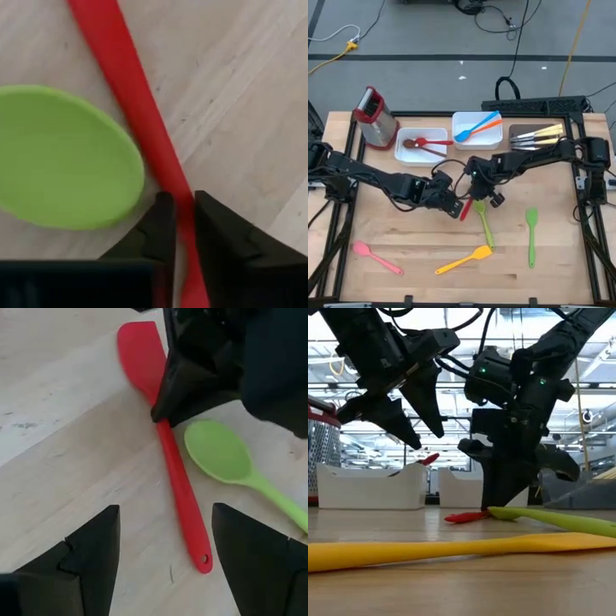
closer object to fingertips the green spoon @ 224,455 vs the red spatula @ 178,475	The red spatula.
